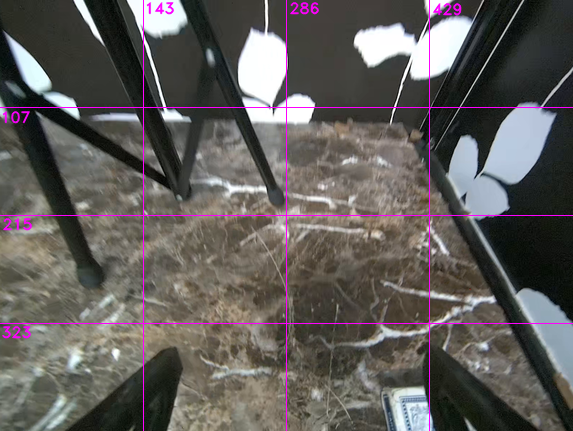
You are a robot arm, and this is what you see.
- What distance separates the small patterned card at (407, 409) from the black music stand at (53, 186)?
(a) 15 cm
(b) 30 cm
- b
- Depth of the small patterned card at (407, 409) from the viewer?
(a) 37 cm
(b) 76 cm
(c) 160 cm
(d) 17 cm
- d
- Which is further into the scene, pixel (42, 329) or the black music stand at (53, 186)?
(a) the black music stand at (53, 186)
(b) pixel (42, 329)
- b
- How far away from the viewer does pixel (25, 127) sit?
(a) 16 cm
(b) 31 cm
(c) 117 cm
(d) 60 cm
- a
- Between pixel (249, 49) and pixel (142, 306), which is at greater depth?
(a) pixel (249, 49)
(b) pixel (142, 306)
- a
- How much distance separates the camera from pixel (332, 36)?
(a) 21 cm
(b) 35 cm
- b
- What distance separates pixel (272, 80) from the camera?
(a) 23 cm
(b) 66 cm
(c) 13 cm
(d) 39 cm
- d
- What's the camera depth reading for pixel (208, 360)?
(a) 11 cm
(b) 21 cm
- b
